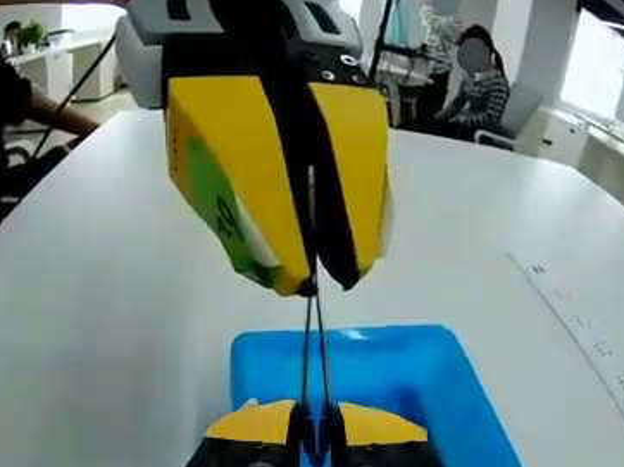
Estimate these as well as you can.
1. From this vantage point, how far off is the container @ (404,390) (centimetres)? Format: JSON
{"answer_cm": 20.5}
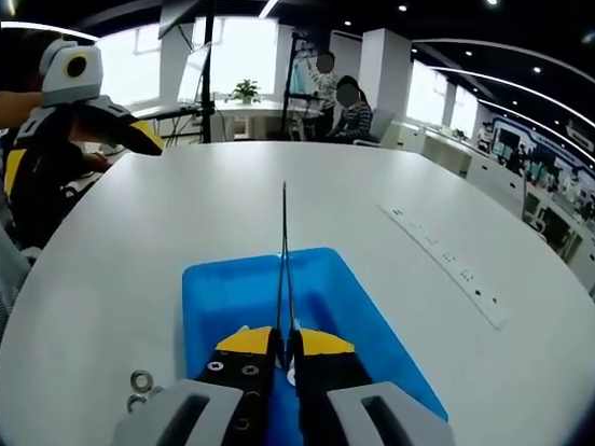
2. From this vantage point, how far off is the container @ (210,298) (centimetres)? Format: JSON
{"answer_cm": 16.2}
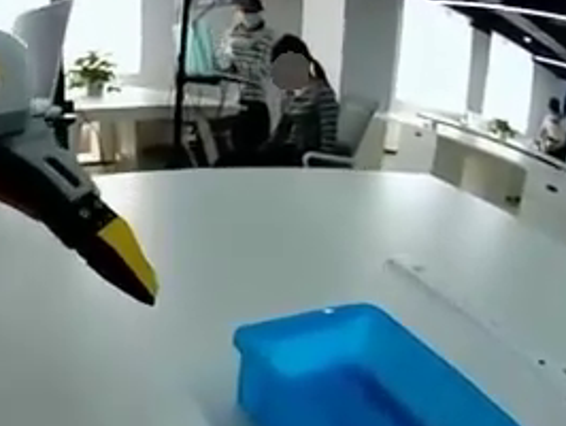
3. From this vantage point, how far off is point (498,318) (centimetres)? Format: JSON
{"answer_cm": 46.6}
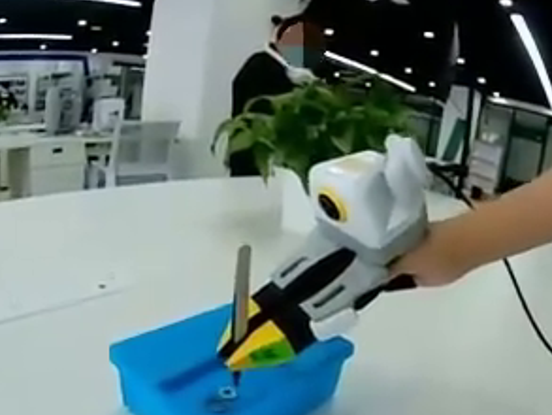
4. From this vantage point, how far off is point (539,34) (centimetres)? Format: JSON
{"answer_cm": 348.6}
